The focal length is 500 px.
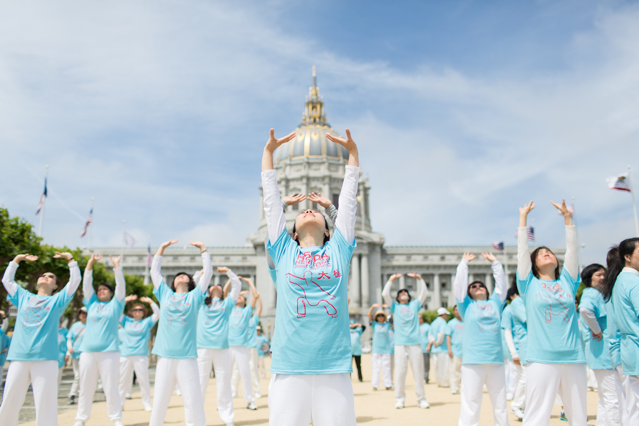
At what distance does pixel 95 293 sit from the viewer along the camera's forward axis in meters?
9.26

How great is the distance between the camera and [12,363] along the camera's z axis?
6863 mm

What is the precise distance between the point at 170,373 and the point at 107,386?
2.24 m

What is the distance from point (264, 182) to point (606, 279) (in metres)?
4.26

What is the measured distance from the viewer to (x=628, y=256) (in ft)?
18.0

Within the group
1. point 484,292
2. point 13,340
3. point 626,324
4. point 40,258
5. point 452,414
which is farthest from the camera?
point 40,258

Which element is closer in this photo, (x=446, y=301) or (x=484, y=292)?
(x=484, y=292)

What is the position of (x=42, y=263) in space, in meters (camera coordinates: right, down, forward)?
(-11.92, 2.17, 21.48)

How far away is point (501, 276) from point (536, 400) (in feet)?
8.14

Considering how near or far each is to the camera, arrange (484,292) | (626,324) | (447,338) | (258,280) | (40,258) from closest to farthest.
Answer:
1. (626,324)
2. (484,292)
3. (447,338)
4. (40,258)
5. (258,280)

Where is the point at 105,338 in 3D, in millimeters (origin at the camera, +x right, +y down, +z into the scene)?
(-3677, 2152, 8562)

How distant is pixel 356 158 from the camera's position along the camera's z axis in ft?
15.0

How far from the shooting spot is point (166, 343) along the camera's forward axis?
7.27 meters

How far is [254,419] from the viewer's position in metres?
9.75

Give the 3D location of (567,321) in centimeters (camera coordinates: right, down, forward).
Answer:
(296, 130, 596)

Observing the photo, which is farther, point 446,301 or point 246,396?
point 446,301

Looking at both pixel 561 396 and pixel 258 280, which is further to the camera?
pixel 258 280

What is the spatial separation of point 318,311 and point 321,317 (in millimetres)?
50

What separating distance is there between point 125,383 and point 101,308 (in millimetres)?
4042

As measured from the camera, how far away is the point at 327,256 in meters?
4.15

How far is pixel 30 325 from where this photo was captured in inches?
280

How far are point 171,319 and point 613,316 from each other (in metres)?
5.87

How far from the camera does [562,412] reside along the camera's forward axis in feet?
31.1
